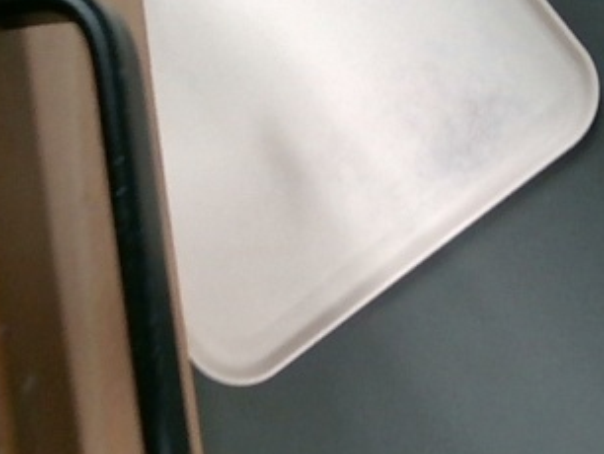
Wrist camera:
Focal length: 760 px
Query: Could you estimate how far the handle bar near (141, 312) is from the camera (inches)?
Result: Approx. 6.1 in
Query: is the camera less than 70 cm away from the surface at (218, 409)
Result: Yes
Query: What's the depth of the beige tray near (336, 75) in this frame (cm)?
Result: Approx. 41.6 cm
